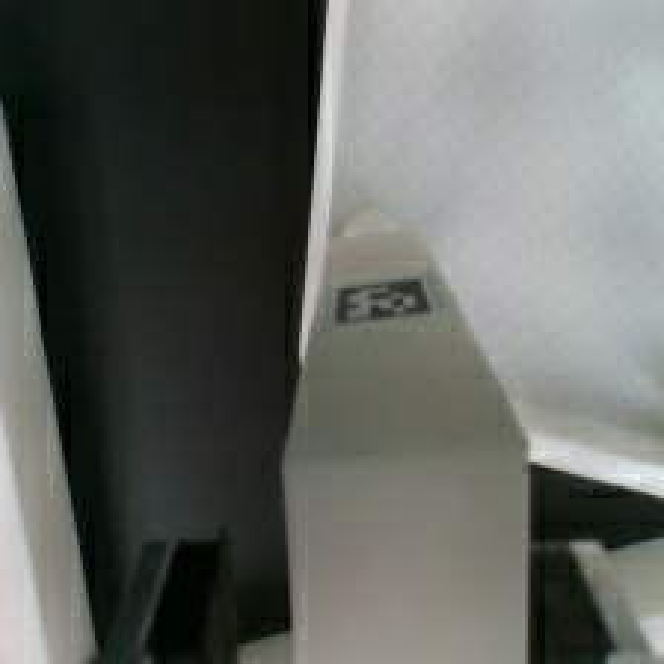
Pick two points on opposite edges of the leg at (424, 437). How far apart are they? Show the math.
Real size ~ 3.1 cm
Edge pixels: (291, 437), (523, 437)
Size in the image = 523 - 291 = 232 px
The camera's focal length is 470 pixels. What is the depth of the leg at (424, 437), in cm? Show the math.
Depth = focal length * real size / size in the image = 470 * 3.1 / 232 = 6.3 cm
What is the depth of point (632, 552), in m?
0.21
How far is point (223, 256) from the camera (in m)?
0.20
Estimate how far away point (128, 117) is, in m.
0.19
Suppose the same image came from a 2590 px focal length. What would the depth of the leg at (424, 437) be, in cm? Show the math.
Depth = focal length * real size / size in the image = 2590 * 3.1 / 232 = 34.6 cm
